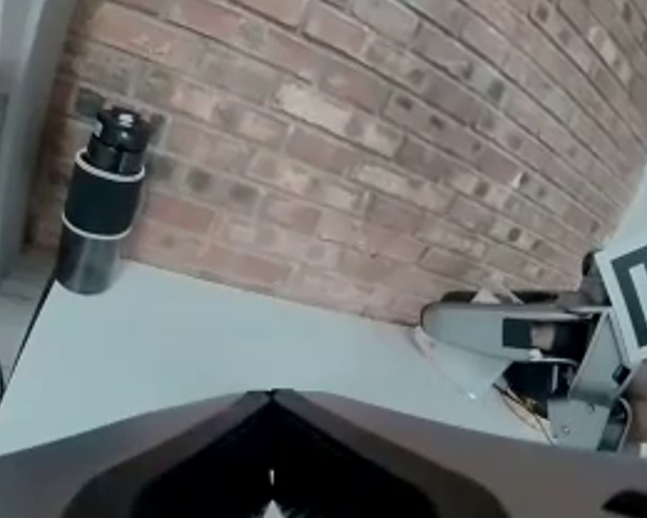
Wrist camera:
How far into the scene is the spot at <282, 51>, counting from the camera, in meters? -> It's about 0.485 m away.
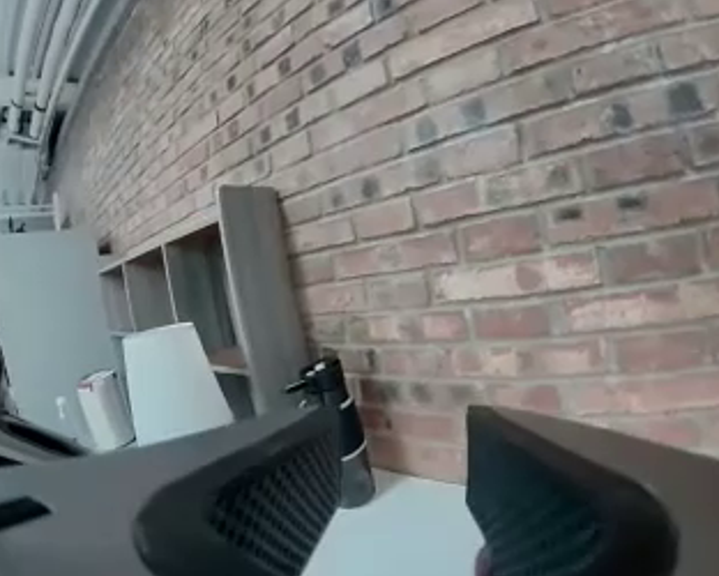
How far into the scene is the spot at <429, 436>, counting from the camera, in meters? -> It's about 0.572 m away.
